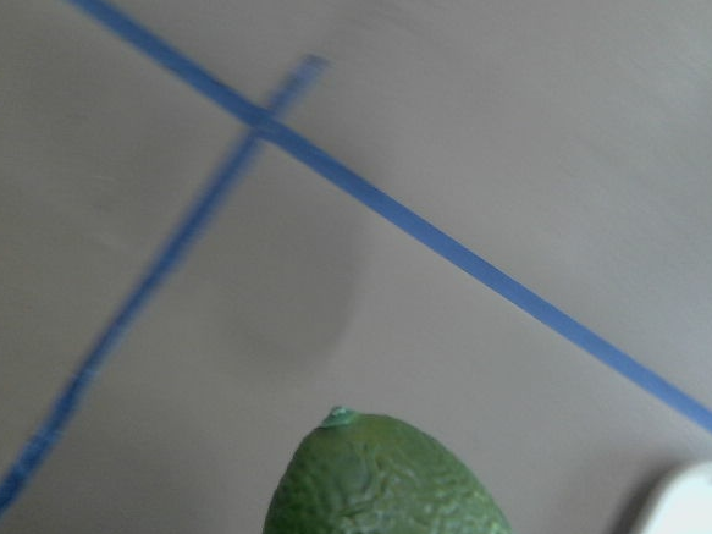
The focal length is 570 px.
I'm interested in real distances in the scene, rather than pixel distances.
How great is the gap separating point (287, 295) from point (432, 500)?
148 mm

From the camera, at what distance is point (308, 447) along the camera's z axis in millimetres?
142

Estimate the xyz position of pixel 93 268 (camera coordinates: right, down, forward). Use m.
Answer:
(-0.114, 0.001, 0.247)

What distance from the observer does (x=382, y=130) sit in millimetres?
268

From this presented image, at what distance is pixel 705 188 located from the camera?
0.969 ft

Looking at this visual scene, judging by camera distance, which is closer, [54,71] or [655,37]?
[54,71]

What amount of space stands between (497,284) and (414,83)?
10.4 cm

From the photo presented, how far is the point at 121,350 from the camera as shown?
0.25 m

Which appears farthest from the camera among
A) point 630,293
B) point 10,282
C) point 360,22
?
point 630,293

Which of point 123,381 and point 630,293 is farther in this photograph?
point 630,293

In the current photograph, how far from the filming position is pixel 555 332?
0.28 meters

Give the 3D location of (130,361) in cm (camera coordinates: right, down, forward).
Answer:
(-9.9, 4.1, 24.8)

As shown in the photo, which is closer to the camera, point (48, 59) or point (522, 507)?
point (48, 59)

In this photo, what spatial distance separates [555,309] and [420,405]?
0.08 metres

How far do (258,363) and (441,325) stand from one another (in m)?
0.09

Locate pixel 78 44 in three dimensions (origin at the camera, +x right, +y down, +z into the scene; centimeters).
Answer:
(-12.0, -9.6, 24.8)

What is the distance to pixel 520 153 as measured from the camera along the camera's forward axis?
11.00 inches

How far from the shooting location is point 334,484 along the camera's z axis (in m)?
0.13

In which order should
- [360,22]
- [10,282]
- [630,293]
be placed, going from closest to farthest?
1. [10,282]
2. [360,22]
3. [630,293]

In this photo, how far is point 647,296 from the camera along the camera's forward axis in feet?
0.95

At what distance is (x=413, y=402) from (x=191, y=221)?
132 millimetres

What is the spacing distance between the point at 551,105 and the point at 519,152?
2.9cm

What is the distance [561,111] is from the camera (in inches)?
11.14
